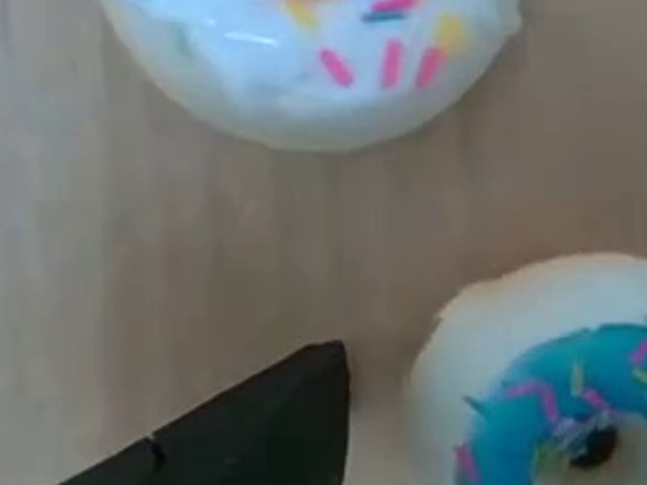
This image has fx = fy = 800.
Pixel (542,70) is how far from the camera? about 101 millimeters
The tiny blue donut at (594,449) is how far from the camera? about 98 millimeters
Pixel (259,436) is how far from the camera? about 80 millimeters
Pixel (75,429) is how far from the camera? about 118 millimeters
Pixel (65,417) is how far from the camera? about 118 millimeters
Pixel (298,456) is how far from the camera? about 89 millimeters
